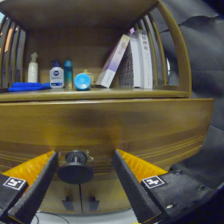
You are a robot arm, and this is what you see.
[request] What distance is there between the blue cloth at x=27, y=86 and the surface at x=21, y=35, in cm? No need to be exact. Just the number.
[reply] 33
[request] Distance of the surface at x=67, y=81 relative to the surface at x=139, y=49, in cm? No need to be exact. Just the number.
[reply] 34
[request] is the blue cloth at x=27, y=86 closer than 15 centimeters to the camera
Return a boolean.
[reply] false
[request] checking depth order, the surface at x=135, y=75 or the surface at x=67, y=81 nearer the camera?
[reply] surface at x=135, y=75
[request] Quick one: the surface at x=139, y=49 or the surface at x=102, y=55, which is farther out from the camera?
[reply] surface at x=102, y=55
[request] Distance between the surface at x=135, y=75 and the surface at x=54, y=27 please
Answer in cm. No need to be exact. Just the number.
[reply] 47
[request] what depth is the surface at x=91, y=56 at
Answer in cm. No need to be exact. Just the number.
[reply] 49
